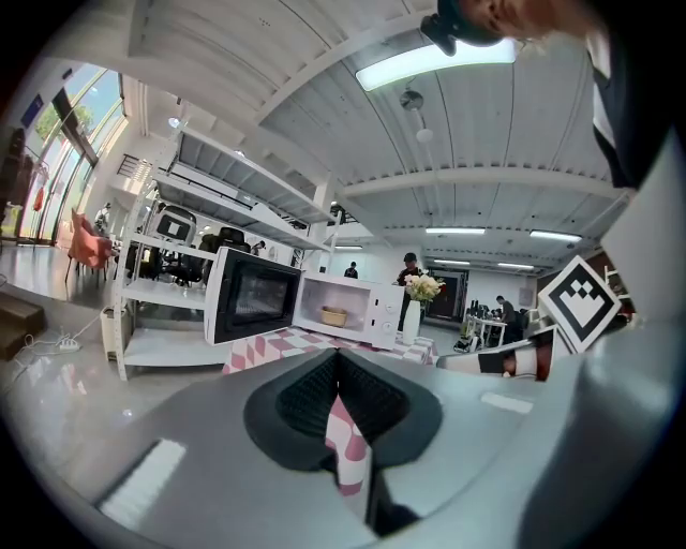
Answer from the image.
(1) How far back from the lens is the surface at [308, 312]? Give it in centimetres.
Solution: Depth: 79.8 centimetres.
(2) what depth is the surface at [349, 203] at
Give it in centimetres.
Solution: I'd estimate 324.2 centimetres.
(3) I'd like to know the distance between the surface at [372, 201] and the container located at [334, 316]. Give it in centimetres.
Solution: Roughly 320.2 centimetres.
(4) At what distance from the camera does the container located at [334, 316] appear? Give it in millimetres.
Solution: Around 638 millimetres.
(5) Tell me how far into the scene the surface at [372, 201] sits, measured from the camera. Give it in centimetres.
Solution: Around 326.0 centimetres.
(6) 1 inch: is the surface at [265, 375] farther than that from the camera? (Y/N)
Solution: Y.
